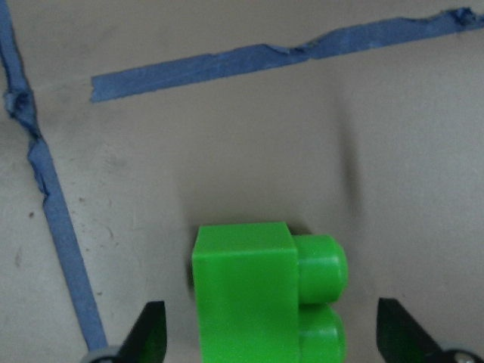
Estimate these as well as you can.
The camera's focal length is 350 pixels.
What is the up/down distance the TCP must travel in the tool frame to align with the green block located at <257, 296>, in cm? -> up by 1.9 cm
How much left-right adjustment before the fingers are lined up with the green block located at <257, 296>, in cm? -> left by 0.7 cm
